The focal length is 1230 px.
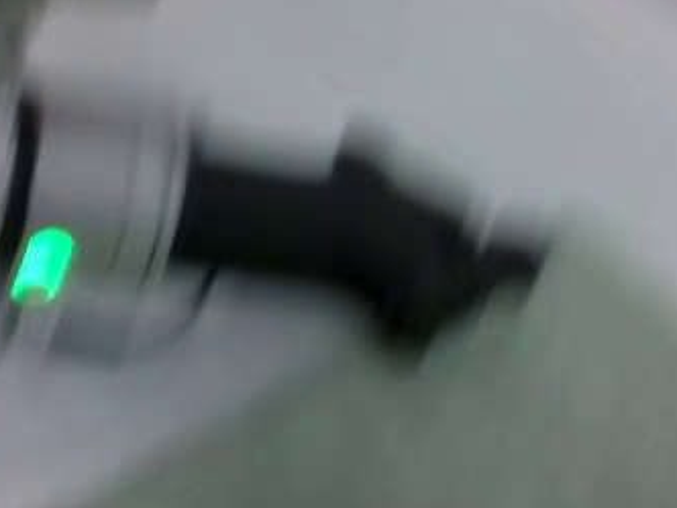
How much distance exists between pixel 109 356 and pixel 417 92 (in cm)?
18.7

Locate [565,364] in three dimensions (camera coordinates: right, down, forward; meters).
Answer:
(0.078, 0.038, 0.423)

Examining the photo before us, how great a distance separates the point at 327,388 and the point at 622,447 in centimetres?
9.9

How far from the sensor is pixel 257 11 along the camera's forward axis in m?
0.597

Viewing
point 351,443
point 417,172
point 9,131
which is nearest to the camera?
point 9,131

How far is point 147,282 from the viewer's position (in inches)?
14.45

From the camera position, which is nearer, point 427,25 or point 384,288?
point 384,288

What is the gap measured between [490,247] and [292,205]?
77 millimetres

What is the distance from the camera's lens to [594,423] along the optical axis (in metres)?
0.406

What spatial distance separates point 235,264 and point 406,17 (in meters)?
0.249

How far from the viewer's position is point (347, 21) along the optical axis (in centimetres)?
58.7

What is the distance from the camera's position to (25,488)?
16.07 inches

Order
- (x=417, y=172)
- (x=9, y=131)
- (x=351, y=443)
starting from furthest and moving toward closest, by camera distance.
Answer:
(x=417, y=172), (x=351, y=443), (x=9, y=131)

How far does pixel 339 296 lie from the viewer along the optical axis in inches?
15.66

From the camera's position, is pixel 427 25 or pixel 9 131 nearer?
pixel 9 131

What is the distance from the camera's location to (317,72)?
0.561 metres

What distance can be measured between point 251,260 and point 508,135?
0.184m

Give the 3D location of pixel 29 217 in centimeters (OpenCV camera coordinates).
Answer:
(-8.4, -1.0, 33.9)

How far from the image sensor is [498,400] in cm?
41.3

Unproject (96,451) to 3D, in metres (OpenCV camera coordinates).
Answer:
(-0.080, 0.066, 0.418)

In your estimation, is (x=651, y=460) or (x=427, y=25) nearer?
(x=651, y=460)

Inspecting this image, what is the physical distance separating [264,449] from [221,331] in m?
0.067

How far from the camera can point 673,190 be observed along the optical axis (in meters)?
0.491
